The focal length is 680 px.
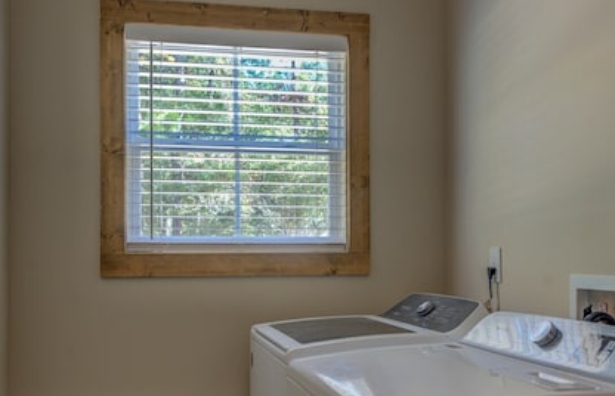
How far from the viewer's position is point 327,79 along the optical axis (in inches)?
107

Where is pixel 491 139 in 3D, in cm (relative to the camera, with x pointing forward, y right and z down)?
(235, 64, -20)

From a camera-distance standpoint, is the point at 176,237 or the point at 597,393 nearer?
the point at 597,393

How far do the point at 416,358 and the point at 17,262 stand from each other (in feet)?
5.01

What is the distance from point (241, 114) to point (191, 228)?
0.48 meters

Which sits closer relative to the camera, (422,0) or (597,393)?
(597,393)

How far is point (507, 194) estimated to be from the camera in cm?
223

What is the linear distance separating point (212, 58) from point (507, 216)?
1253 millimetres

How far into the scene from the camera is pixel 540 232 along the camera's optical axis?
2.01 metres

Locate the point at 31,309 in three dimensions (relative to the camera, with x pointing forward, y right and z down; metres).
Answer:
(2.41, -0.98, 0.40)

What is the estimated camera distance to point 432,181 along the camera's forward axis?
2.75 meters

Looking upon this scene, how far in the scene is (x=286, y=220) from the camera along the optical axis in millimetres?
2659

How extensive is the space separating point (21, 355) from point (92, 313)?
28cm

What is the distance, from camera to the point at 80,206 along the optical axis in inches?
97.0

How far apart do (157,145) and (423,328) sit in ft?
3.92

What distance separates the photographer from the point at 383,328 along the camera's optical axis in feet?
7.06

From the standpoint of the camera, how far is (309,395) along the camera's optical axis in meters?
1.53

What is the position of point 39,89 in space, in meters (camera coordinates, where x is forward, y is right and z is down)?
(2.46, -0.97, -0.39)

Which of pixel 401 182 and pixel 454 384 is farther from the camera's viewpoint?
pixel 401 182

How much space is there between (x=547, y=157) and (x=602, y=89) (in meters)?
0.30

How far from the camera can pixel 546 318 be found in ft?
5.45
